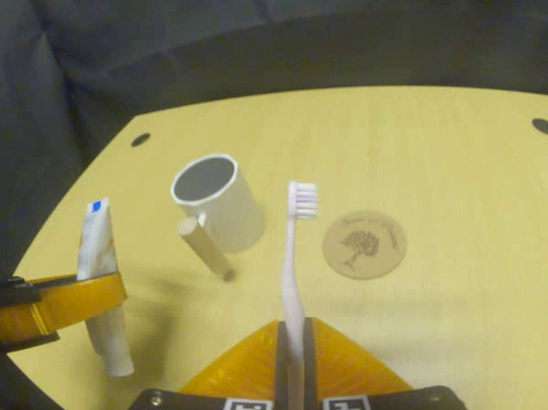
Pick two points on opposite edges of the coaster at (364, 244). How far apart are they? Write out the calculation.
True size ~ 9.9 cm
Opposite edges: (323, 245), (407, 245)
Apparent size = 407 - 323 = 84 px
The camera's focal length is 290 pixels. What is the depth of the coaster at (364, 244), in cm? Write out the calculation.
Distance from the camera = focal length * true size / apparent size = 290 * 9.9 / 84 = 34.2 cm
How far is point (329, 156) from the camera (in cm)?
46.6
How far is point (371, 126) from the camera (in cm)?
50.0
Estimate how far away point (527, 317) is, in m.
0.206
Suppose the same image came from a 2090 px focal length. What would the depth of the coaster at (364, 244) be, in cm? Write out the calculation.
Distance from the camera = focal length * true size / apparent size = 2090 * 9.9 / 84 = 246.3 cm
